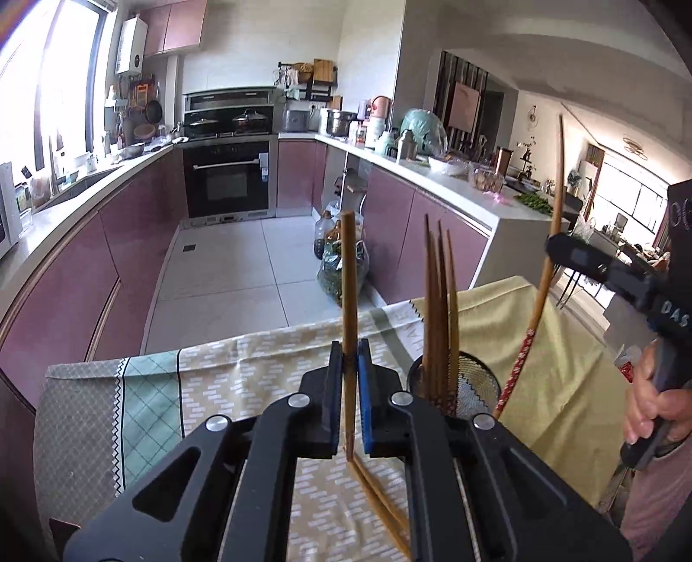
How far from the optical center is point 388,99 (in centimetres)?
144.5

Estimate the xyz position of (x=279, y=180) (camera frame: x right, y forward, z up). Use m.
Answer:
(-0.605, 2.188, 0.880)

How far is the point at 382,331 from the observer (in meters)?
0.37

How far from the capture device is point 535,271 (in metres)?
0.92

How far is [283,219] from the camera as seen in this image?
2.38 metres

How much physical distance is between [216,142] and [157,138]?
0.59 m

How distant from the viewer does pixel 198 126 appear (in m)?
1.74

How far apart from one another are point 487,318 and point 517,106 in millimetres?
4803

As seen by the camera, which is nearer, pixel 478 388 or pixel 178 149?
pixel 478 388

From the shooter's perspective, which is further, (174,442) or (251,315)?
(251,315)

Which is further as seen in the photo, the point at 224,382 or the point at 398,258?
the point at 398,258

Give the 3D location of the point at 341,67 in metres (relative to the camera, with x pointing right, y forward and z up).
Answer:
(-0.063, 2.050, 2.142)

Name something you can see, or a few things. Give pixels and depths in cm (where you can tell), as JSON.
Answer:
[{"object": "black mesh holder", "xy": [472, 389]}, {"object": "patterned tablecloth", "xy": [225, 381], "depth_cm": 27.0}]

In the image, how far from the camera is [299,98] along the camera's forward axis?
2.19 m

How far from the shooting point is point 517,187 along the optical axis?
1.69 meters

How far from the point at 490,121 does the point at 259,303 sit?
4.25 metres

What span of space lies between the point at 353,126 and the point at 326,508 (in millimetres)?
2048

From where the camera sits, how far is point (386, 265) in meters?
1.34
